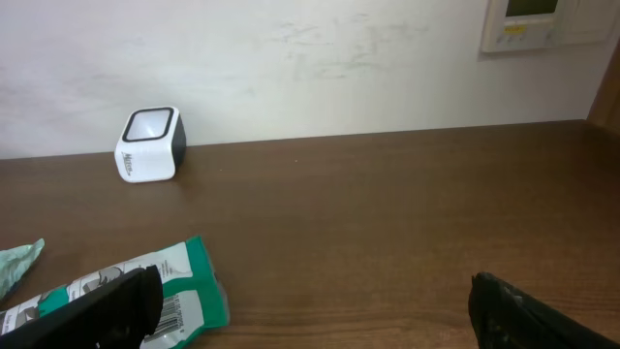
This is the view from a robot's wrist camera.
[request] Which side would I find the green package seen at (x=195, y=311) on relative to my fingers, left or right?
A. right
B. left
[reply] B. left
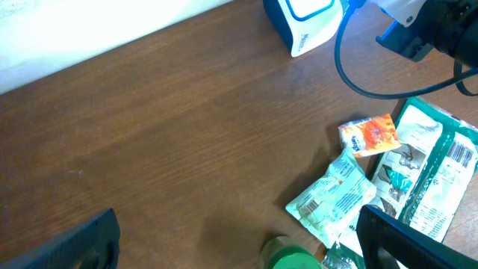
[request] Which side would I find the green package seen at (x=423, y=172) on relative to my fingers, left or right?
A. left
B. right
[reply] B. right
